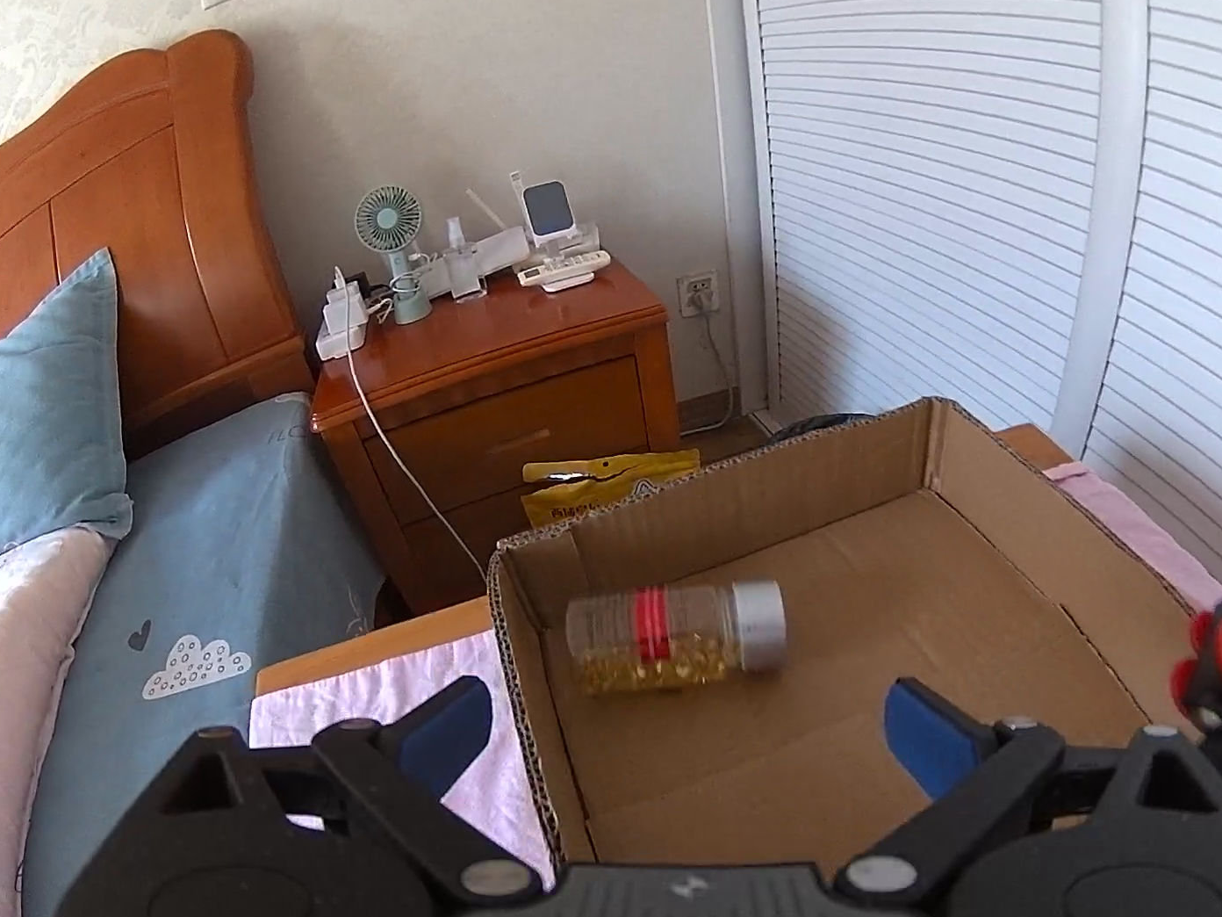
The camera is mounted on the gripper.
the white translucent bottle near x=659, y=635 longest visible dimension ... 8.9 cm
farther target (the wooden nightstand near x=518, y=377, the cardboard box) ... The wooden nightstand
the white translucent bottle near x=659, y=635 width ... 4.5 cm
